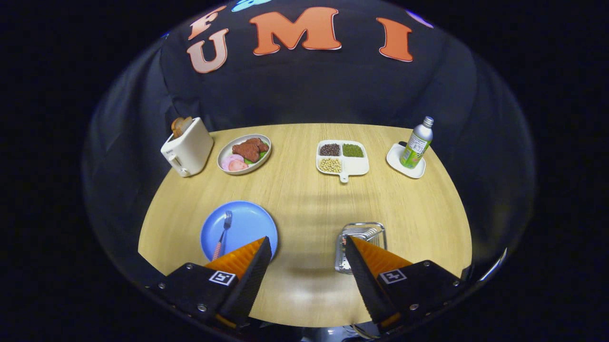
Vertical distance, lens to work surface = 33.0 cm
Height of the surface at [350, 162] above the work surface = 1.8 cm
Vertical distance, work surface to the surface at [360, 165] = 1.7 cm
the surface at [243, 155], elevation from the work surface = 2.2 cm
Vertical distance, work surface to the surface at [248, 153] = 2.7 cm
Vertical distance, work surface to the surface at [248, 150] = 3.1 cm
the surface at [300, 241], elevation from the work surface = 0.0 cm
